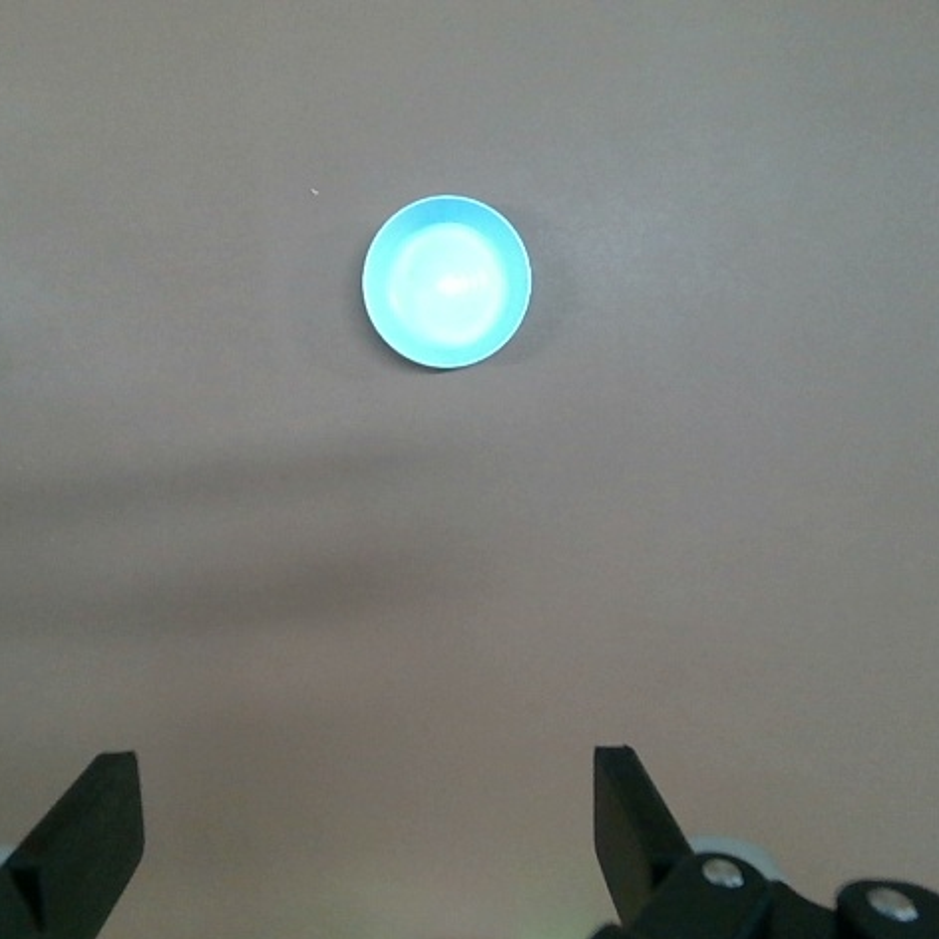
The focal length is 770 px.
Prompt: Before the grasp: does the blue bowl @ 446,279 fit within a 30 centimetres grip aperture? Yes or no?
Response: Yes

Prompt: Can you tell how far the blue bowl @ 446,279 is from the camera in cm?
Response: 58.7 centimetres

